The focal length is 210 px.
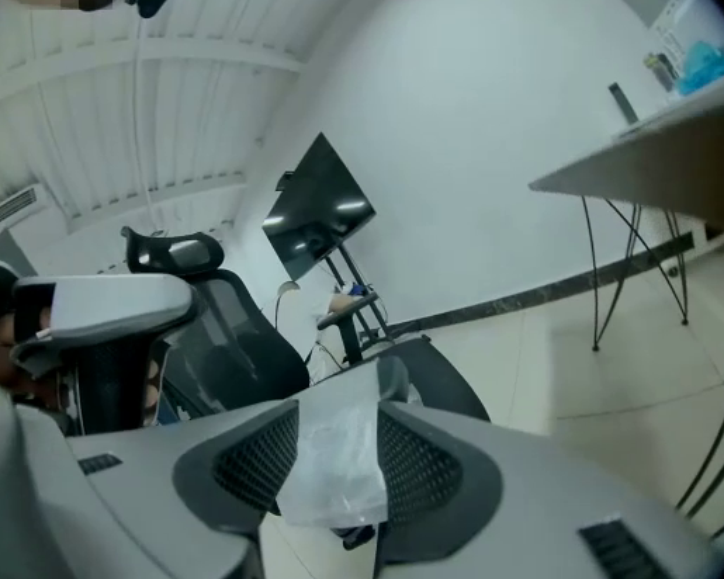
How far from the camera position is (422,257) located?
1513mm

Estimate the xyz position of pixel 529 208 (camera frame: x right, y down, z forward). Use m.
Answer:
(0.927, -0.443, 0.980)

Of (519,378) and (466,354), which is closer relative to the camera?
(519,378)

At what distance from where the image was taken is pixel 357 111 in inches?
51.55

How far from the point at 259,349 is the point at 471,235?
1.304 m

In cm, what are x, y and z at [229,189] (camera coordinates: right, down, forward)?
(-171.8, -134.7, 233.7)

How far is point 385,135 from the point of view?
1.288 m

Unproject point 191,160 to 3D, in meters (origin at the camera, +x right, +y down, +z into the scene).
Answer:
(-1.863, -1.465, 1.725)

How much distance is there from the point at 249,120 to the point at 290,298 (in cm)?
210.3

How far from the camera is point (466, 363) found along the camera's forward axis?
107.7 centimetres

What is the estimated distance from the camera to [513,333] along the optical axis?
105.3cm

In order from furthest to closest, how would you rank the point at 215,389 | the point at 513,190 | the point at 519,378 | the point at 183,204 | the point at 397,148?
the point at 183,204 > the point at 397,148 > the point at 513,190 > the point at 519,378 > the point at 215,389

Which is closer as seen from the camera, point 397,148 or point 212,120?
point 397,148

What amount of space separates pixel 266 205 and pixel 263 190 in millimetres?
200

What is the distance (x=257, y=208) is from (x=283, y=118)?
4.113ft

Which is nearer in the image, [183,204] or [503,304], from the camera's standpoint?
[503,304]

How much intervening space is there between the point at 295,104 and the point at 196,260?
196.5 cm

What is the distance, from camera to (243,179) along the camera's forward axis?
2443 mm

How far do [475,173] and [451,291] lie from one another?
78.8cm

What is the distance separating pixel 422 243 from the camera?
1472 mm

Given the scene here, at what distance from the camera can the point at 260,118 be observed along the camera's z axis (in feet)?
5.925

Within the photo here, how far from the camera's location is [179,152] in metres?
1.512

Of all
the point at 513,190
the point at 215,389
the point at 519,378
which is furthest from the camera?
the point at 513,190
